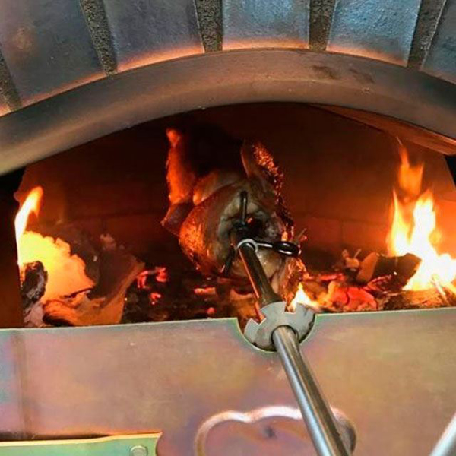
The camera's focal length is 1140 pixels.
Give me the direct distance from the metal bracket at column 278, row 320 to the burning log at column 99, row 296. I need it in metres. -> 0.56 m
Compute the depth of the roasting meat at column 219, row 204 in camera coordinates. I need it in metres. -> 1.43 m
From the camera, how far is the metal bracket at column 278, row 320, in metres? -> 1.10 m
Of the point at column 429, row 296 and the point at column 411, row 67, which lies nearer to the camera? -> the point at column 411, row 67
